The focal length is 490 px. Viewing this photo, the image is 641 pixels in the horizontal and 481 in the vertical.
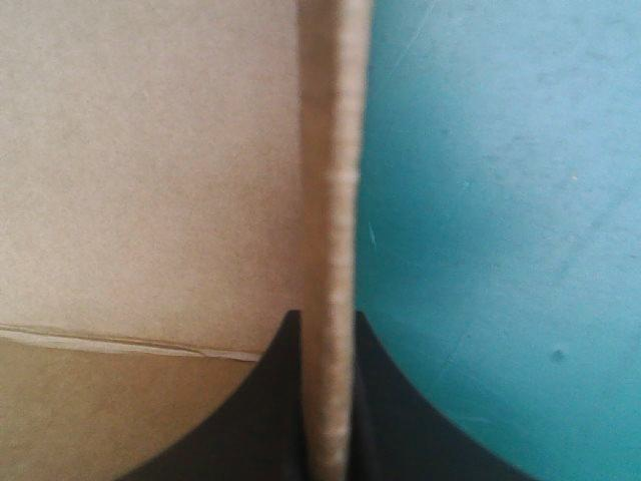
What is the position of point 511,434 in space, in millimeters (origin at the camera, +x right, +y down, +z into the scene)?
(71, 81, 186)

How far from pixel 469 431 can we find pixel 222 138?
0.14 m

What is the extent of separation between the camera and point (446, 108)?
16.2cm

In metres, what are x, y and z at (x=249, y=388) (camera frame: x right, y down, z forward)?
(-0.012, 0.029, 0.083)

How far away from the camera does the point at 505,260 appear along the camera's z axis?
17.1 cm

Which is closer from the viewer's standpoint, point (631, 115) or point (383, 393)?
point (383, 393)

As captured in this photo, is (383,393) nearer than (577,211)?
Yes

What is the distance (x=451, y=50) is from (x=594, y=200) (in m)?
0.07

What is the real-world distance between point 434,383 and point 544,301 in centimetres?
5.0

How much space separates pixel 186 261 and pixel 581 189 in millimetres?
135

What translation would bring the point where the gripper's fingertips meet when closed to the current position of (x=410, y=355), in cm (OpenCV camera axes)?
(3.3, 2.0, 6.3)

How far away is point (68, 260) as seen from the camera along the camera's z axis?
0.18 m

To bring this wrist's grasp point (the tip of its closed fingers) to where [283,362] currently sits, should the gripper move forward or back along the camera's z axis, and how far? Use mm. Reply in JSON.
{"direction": "back", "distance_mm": 30}

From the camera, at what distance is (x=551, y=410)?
181mm

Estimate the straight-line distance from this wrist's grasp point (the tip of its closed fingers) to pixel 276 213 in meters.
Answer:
0.06

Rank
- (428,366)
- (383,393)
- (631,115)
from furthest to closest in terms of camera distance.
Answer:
1. (428,366)
2. (631,115)
3. (383,393)

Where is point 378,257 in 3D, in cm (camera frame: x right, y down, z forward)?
(2.1, 1.4, 17.8)

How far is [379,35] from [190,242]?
0.10 metres

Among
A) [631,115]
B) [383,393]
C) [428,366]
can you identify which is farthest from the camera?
[428,366]

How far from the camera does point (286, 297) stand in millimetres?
174

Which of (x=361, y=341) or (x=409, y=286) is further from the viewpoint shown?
(x=409, y=286)

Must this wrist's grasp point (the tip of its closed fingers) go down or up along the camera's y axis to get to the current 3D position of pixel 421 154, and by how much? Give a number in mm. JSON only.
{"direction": "up", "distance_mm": 53}

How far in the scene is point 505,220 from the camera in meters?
0.17

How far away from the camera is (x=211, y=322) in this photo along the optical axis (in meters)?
0.18

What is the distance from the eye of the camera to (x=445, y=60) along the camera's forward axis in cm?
15.8

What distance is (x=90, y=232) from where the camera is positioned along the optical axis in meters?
0.18

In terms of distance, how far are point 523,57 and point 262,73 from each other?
0.267ft
